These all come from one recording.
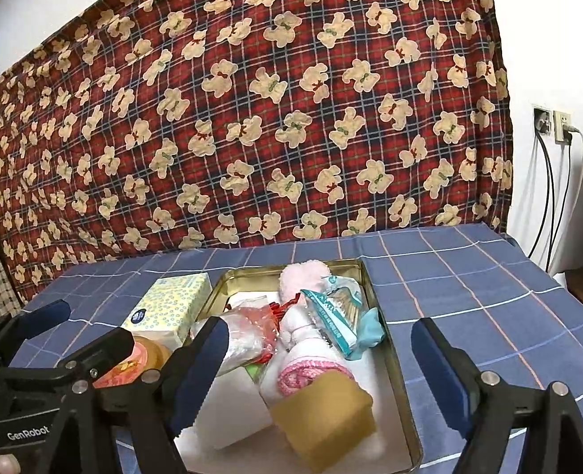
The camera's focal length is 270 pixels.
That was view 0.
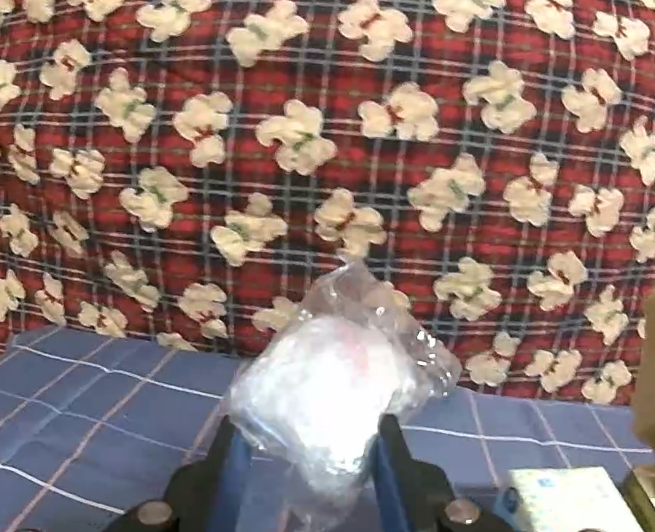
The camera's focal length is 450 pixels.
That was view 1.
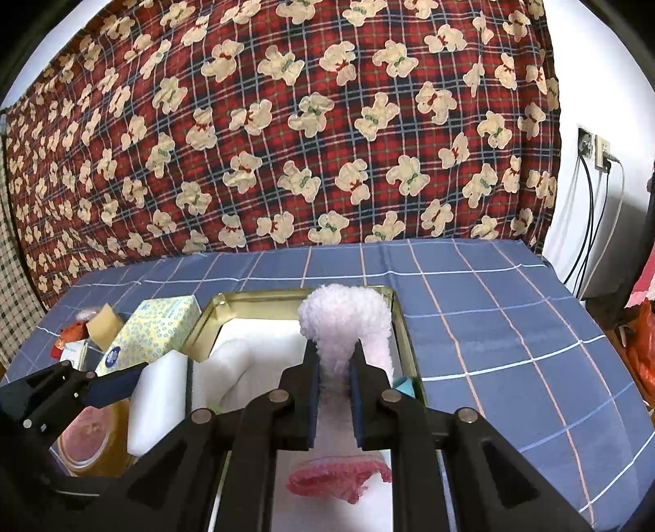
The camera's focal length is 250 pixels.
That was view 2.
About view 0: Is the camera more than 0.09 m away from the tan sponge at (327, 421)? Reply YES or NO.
YES
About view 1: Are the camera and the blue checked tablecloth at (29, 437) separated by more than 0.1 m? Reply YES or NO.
YES
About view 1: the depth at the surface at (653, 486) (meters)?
About 0.285 m.
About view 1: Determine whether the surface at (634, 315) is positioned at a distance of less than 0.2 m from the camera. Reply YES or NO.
NO
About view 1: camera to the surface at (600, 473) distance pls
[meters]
Around 0.267 m.
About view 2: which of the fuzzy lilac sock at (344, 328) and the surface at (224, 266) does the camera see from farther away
Probably the surface at (224, 266).
